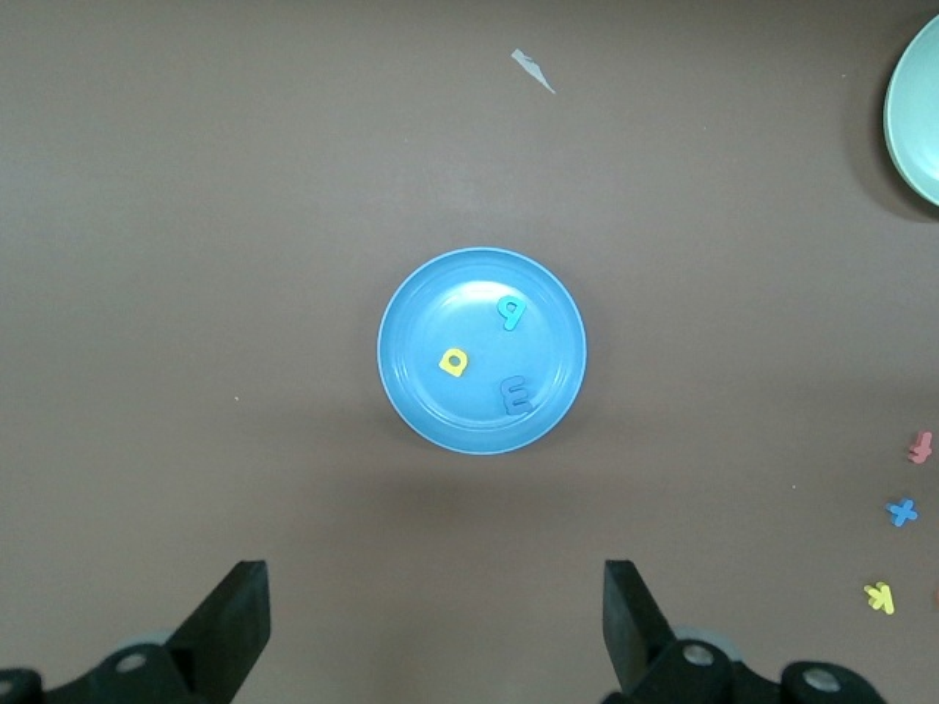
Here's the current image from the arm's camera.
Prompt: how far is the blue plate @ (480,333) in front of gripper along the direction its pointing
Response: About 401mm

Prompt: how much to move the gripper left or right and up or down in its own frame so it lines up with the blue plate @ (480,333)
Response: Right: 16mm, up: 52mm

